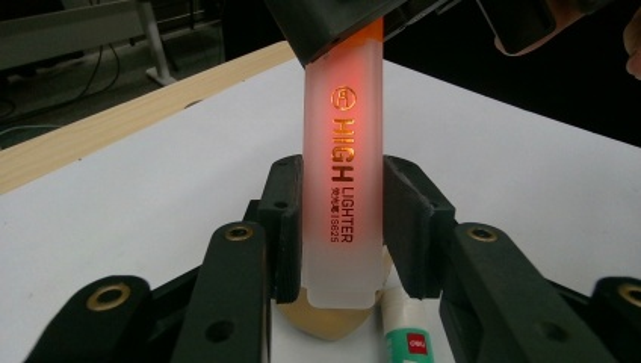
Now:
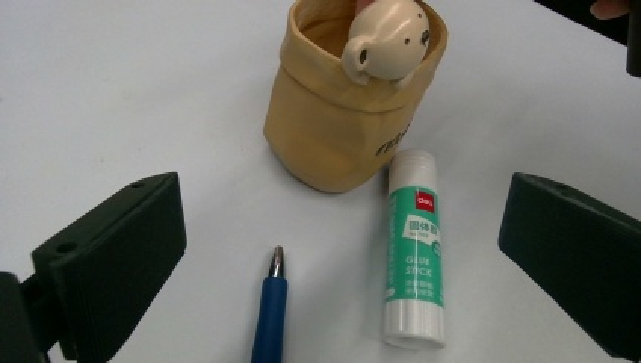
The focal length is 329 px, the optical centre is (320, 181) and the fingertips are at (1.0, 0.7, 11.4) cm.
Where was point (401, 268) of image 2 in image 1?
out of view
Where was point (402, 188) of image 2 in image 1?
[395, 330]
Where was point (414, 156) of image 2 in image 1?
[401, 296]
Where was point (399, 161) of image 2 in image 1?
[389, 299]
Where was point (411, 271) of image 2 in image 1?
out of view
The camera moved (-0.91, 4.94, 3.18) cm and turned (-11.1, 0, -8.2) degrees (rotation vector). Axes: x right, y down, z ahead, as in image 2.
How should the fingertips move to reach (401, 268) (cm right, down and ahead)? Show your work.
Match in image 1: out of view, so can't triangulate
Estimated depth: about 14.2 cm
Right of the camera = (x - centre x) * depth / focal length = (401 - 320) * 14.2 / 329 = 3.5 cm
Down from the camera = (y - centre y) * depth / focal length = (268 - 181) * 14.2 / 329 = 3.8 cm
From the fingertips = (right, down, depth) - fingertips = (3.5, 3.8, 14.2) - (1.0, 0.7, 11.4) = (2.5, 3.1, 2.8) cm
Between the fingers? no
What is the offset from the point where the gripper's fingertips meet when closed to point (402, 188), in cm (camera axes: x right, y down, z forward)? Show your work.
Match in image 1: (395, 330)
Lens distortion: small
Corrected for the turn = (395, 330) rotated by (11.1, 0, 8.2) degrees = (374, 267)
Parallax in y = 267 - 188 = 79 px
Pixels from centre = 267 - 181 = 86 px
Depth = (focal length * move down - pixels from centre * move ahead) / parallax = (329 * 4.94 - 86 * 3.18) / 79 = (1625.26 - 273.48) / 79 = 1351.78 / 79 = 17.1 cm
Right of the camera = (x - centre x) * depth / focal length = (402 - 320) * 17.1 / 329 = 4.3 cm
Down from the camera = (y - centre y) * depth / focal length = (188 - 181) * 17.1 / 329 = 0.4 cm
From the fingertips = (right, down, depth) - fingertips = (4.3, 0.4, 17.1) - (1.0, 0.7, 11.4) = (3.3, -0.3, 5.7) cm
Between the fingers? no
